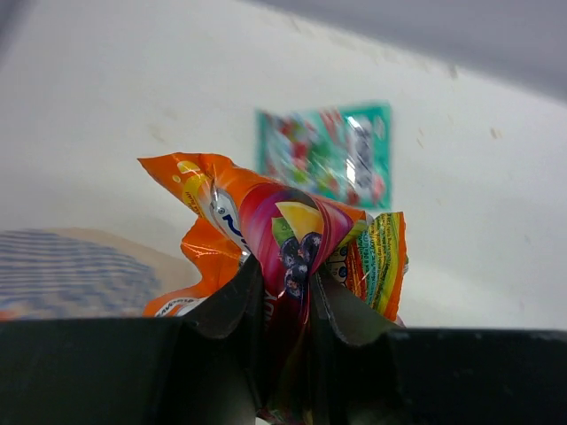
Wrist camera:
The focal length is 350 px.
Check whether the distance from the camera to the surface at (482, 170) exceeds 35 centimeters. yes
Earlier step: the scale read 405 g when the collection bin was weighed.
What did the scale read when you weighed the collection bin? 405 g
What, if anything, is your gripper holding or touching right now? My gripper is holding a crumpled, shiny orange wrapper with fruit pictures on it.
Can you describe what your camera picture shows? A black gripper pinches a crumpled orange wrapper with fruit pictures above a white surface, with a blurry green packet lying behind it and a blue-and-white striped item at the left.
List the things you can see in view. Orange wrapper, green packet, white surface, striped cloth-like item, black gripper fingers
